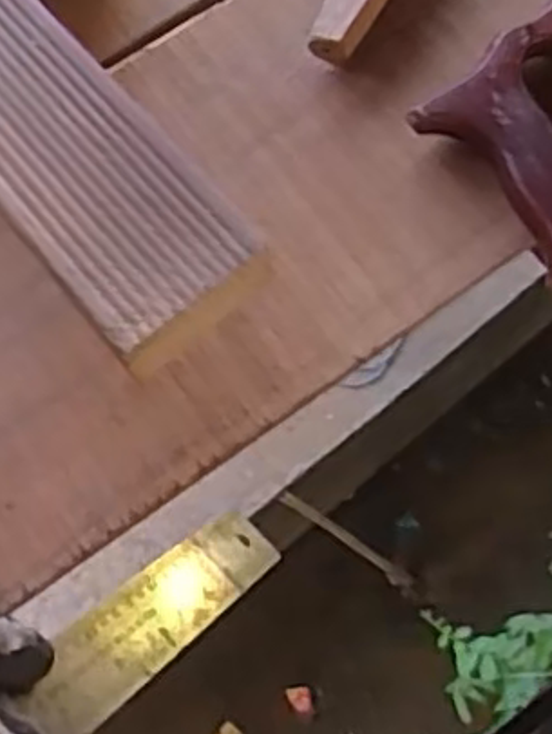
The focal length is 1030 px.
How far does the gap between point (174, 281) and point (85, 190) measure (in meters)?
0.051

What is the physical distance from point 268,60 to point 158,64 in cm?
5.5

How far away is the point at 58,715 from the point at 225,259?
178 millimetres

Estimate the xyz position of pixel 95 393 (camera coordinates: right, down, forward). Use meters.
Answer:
(-0.077, 0.010, 0.445)

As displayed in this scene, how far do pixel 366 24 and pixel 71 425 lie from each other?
231 millimetres

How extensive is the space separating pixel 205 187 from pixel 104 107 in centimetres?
5.3

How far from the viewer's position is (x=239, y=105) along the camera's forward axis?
1.590 feet

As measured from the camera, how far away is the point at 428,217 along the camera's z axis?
469mm

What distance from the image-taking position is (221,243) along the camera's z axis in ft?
1.224

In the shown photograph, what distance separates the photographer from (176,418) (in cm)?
44.2

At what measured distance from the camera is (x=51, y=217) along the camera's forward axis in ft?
1.245

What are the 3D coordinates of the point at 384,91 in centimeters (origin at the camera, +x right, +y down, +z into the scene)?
(5.3, -13.4, 48.9)

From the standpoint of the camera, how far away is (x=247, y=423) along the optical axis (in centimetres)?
44.4

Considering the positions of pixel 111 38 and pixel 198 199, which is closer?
pixel 198 199

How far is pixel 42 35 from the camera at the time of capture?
1.320 feet

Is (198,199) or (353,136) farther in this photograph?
(353,136)

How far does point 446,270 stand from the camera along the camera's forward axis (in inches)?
18.11

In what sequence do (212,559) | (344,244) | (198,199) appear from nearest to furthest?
(198,199) < (344,244) < (212,559)

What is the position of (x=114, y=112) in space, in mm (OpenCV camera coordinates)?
(-63, -99, 391)

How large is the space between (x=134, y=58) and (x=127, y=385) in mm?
169

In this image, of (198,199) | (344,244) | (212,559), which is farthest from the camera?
(212,559)

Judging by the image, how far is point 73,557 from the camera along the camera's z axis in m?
0.431
